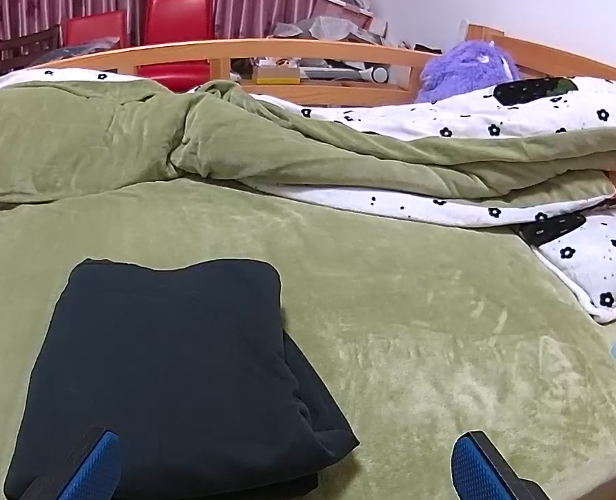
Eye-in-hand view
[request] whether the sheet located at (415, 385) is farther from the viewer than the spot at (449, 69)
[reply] no
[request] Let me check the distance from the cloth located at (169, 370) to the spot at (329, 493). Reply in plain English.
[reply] From the cloth located at (169, 370) to the spot at (329, 493) it is 176 mm.
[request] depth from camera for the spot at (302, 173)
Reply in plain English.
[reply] The distance between the camera and the spot at (302, 173) comes out to 773 mm.
